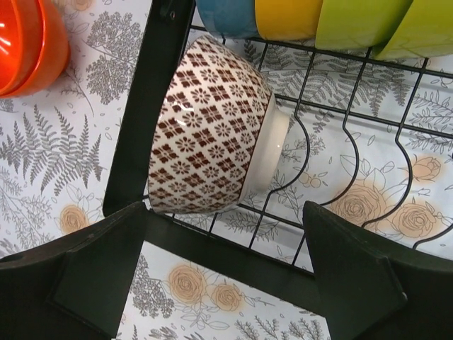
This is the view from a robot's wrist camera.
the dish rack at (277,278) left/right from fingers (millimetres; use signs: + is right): 37
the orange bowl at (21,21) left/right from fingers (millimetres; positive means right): -157
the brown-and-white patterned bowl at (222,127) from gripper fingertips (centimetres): 4.4
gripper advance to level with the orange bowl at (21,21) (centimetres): 14.3
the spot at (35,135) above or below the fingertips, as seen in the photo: above
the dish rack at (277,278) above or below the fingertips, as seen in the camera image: below
